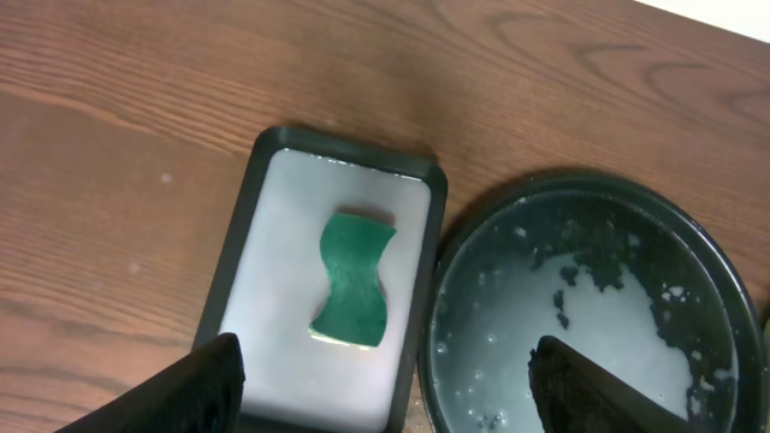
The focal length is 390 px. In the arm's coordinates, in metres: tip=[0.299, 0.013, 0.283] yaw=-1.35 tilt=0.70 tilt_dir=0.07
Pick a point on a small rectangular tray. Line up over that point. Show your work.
Small rectangular tray: pixel (391, 397)
Where the gripper would land: (347, 321)
Error right in the picture: about 0.043 m
Error up in the picture: about -0.068 m
Picture right, in the arm's axes = (cos(yaw), sin(yaw)) = (cos(-1.35), sin(-1.35)) = (0.219, -0.976)
Picture up, in the arm's axes = (-sin(yaw), cos(yaw)) = (0.976, 0.219)
Move = error right * picture right + error up * picture up = 0.043 * (0.219, -0.976) + (-0.068) * (0.976, 0.219) = (-0.057, -0.057) m
Goal = tip + move = (0.299, 0.013) + (-0.057, -0.057) = (0.242, -0.044) m
Distance to move = sqrt((-0.057)^2 + (-0.057)^2) = 0.081 m
Lined up before moving (within 0.02 m)? 0.081 >= 0.02, so no
